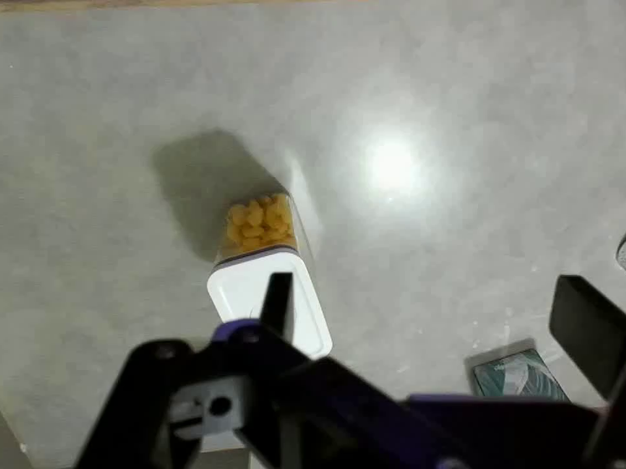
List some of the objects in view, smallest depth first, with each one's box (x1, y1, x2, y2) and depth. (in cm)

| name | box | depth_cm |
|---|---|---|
| clear plastic food container | [207, 193, 333, 359] | 54.8 |
| teal patterned box | [468, 348, 569, 401] | 81.6 |

